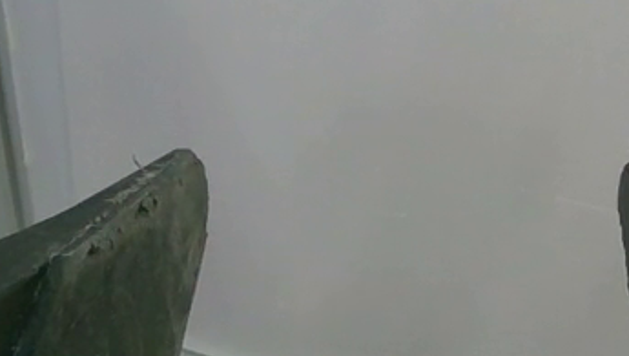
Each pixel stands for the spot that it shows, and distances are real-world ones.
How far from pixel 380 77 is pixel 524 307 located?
19.1 centimetres

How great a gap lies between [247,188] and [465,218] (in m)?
0.151

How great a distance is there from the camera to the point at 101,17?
509 millimetres

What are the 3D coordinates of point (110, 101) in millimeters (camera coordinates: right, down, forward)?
(-134, -52, 546)

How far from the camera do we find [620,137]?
1.420ft

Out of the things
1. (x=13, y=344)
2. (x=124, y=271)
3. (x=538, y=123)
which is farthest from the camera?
(x=538, y=123)

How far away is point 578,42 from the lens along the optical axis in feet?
1.340

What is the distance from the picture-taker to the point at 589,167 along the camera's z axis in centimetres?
45.0

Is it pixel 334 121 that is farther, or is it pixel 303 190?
pixel 303 190

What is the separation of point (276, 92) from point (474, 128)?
126 mm

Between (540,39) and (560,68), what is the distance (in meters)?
0.021

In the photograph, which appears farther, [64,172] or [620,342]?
[64,172]

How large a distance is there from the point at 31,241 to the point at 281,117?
15.76 inches

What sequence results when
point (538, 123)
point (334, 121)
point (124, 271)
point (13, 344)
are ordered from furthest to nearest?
1. point (334, 121)
2. point (538, 123)
3. point (124, 271)
4. point (13, 344)

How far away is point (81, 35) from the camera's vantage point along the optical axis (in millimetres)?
523

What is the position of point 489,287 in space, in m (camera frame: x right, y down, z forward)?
(0.119, 0.073, 0.531)

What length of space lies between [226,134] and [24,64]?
5.76 inches

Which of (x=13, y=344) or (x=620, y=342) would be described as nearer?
(x=13, y=344)

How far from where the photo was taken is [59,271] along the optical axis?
0.098 m

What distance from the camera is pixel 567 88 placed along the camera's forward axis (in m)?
0.426

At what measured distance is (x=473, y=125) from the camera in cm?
46.1

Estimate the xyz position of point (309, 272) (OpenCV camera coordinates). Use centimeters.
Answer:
(-0.2, 6.6, 58.0)

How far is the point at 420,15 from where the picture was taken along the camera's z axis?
1.418 feet
